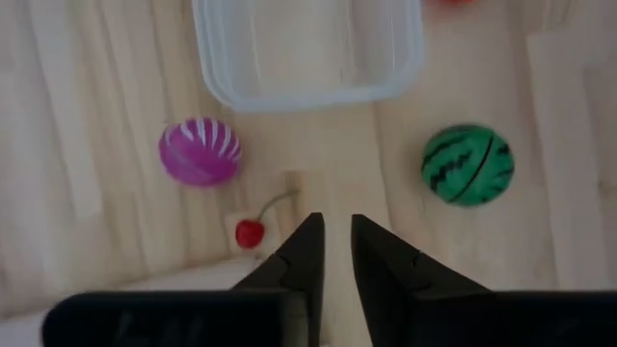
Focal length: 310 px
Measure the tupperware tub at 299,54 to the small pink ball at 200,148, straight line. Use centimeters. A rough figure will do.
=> 12 centimeters.
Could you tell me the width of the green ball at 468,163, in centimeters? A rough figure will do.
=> 6 centimeters.
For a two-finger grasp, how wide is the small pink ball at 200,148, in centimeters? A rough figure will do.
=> 6 centimeters.
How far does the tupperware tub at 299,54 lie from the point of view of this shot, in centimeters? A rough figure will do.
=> 26 centimeters.
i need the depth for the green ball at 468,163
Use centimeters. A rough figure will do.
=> 21 centimeters.
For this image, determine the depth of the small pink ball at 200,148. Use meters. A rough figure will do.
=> 0.22 meters.
